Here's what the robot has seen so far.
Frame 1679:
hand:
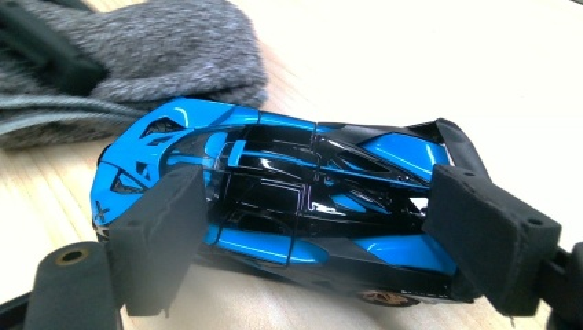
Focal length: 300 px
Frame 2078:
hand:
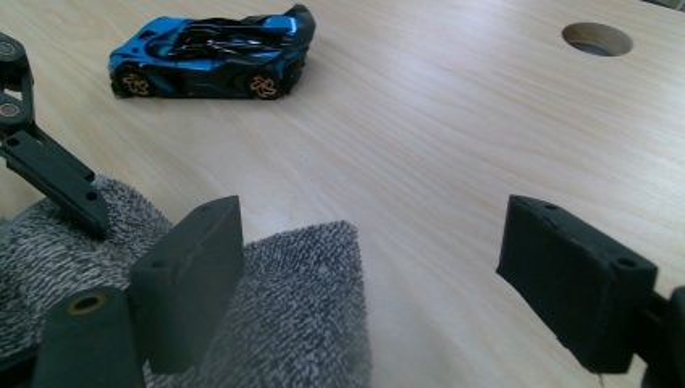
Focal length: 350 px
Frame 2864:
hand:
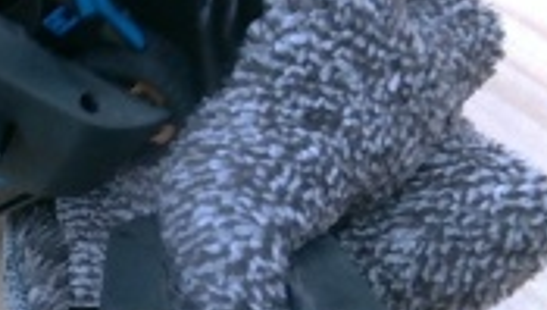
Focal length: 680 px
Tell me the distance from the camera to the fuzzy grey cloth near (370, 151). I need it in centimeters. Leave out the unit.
9.2
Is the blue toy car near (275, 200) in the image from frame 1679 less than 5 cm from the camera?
No
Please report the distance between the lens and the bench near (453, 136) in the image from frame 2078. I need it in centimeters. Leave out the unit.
21.2
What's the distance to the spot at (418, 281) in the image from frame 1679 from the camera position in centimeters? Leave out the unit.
9.1
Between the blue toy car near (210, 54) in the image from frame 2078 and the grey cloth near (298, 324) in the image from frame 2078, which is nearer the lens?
grey cloth
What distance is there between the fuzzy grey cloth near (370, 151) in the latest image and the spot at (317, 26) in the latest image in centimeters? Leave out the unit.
1.7
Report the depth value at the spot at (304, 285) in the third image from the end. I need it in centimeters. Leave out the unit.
10.6
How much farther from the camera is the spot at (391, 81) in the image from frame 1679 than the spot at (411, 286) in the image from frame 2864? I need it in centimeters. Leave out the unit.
8.3
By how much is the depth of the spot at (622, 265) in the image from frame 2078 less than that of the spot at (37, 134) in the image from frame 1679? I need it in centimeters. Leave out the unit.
7.6
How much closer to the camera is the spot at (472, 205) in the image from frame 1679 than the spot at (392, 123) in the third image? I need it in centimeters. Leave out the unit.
2.5
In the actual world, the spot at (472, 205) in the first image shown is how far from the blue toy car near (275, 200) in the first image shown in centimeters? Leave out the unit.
5.6
